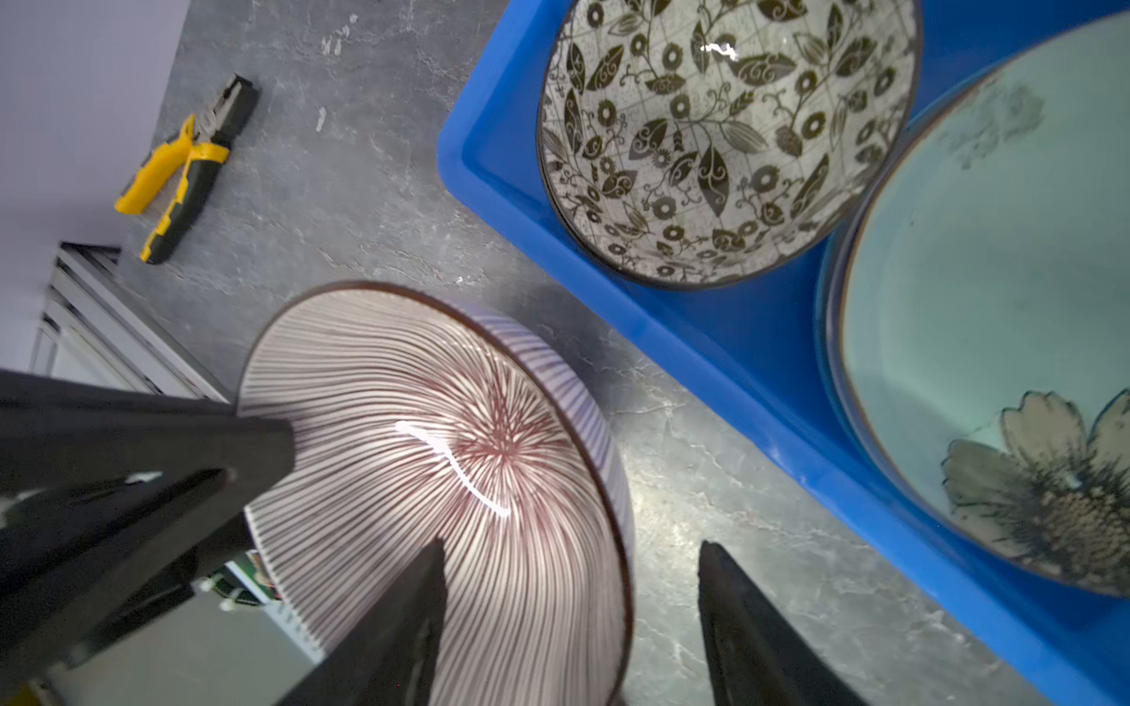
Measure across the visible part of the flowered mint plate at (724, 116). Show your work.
Real span ≈ 11.3 cm
Opposite edges: (539, 143), (891, 143)
Span in pixels = 891 − 539 = 352 px
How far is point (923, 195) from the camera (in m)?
0.16
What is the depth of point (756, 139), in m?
0.17
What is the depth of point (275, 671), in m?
0.35
